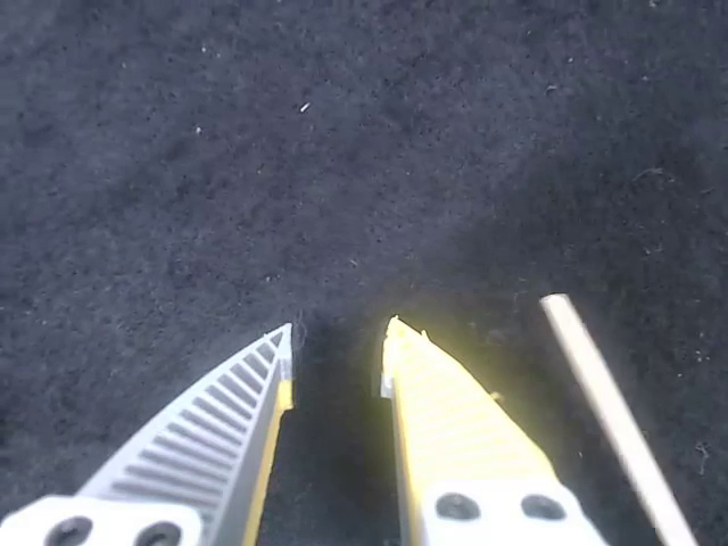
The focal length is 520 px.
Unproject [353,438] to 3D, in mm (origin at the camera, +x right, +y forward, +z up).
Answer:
(1, 136, -45)

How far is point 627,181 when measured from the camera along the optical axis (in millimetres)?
135

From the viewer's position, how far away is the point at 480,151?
131 mm

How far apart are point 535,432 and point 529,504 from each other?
0.229 ft

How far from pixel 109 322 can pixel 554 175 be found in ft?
0.39

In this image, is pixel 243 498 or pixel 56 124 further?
pixel 56 124

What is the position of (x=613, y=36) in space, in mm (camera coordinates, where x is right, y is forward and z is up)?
(66, 131, 58)

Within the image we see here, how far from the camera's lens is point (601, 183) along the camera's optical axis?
134 millimetres

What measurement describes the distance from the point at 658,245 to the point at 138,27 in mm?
142

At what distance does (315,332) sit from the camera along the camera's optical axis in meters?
0.13

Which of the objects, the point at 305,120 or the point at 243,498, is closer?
the point at 243,498

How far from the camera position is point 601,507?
143 mm

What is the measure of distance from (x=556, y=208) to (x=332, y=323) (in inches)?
2.55

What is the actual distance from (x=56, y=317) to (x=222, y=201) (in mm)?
50

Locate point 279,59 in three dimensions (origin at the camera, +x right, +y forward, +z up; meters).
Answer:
(-0.018, 0.127, 0.050)

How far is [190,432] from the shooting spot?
0.294 feet

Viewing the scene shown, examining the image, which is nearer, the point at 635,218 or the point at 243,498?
the point at 243,498

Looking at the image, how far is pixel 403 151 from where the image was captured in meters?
0.13

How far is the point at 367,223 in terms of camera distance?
0.13 metres

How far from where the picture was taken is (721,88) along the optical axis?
0.440 feet

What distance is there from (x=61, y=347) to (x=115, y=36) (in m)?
0.08
